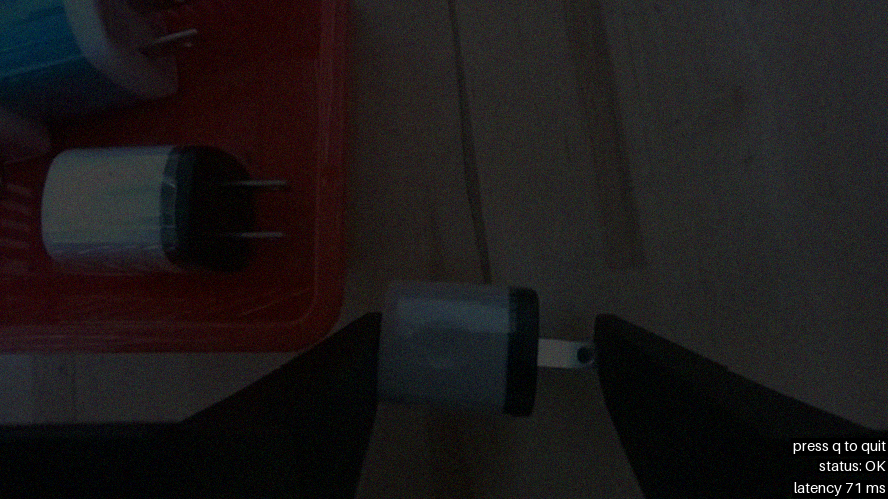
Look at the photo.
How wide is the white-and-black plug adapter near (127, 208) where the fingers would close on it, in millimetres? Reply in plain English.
I'd say 30 mm.
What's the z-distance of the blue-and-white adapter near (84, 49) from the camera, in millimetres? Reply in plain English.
It's about 107 mm away.
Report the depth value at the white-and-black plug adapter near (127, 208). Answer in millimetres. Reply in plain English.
Roughly 101 mm.
